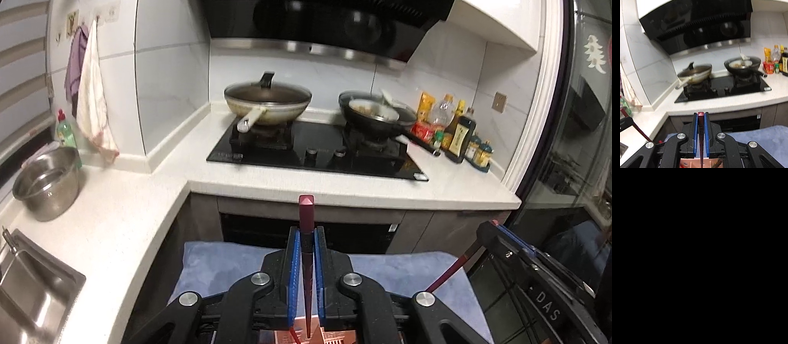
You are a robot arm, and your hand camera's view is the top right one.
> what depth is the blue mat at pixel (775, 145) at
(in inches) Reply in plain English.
That's 12.2 inches.
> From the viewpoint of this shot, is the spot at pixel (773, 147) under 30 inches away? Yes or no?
Yes.
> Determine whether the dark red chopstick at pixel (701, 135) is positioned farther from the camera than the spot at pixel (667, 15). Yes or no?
No.
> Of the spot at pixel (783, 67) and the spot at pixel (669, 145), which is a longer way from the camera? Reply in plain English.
The spot at pixel (783, 67) is further.
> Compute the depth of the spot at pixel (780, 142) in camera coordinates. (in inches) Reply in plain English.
Around 12.2 inches.
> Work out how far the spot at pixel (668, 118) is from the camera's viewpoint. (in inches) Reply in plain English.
28.5 inches, roughly.
